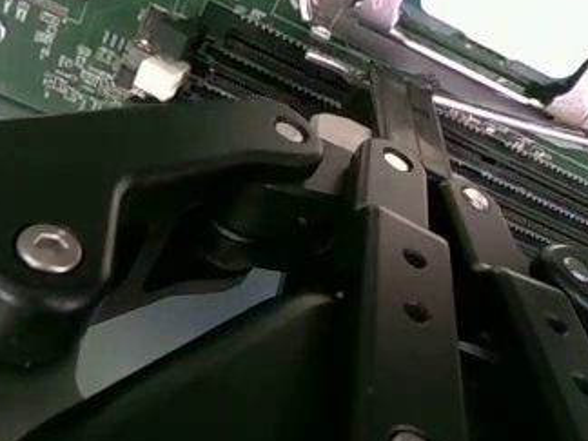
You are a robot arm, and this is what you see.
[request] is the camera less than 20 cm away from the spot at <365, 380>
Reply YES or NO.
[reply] YES
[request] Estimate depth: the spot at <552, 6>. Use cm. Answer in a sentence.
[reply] The spot at <552, 6> sits 14.0 cm from the camera.
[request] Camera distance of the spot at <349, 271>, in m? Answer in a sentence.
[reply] The spot at <349, 271> lies at roughly 0.091 m from the camera.
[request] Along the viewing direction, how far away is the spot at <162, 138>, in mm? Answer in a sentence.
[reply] The camera is separated from the spot at <162, 138> by 95 mm.
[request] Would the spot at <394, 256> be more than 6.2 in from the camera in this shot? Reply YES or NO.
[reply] NO
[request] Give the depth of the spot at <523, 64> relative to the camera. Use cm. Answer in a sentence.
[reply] Looking through the camera, the spot at <523, 64> is about 14.9 cm away.
